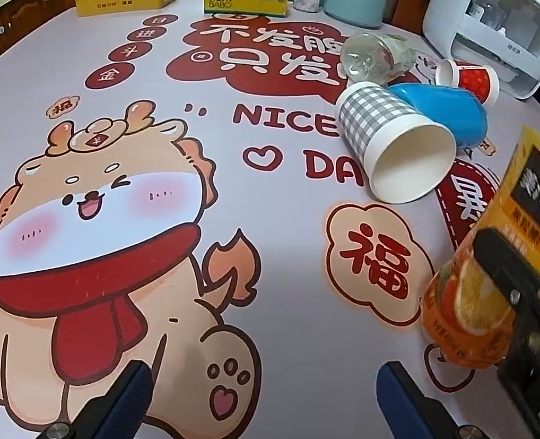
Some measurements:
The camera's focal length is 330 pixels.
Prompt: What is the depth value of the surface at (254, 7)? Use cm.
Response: 46.0 centimeters

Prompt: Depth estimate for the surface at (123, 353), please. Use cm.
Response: 14.5 centimeters

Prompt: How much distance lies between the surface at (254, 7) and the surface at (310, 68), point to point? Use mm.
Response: 215 millimeters

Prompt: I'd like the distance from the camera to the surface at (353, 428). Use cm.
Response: 13.8 centimeters

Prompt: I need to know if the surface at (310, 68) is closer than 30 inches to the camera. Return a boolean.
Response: True

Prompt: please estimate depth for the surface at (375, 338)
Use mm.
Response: 170 millimeters

